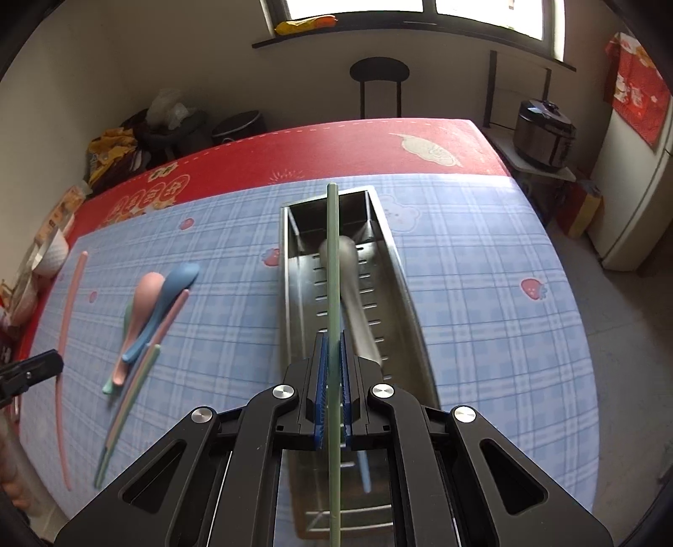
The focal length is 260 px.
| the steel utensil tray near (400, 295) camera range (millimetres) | 179 |
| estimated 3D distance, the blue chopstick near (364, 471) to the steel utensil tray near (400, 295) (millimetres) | 130 |
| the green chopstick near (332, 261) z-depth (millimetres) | 135 |
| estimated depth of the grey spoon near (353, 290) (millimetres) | 219 |
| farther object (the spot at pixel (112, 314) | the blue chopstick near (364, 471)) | spot at pixel (112, 314) |
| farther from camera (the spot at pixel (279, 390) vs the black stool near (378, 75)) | black stool near (378, 75) |
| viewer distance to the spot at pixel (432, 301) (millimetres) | 212 |
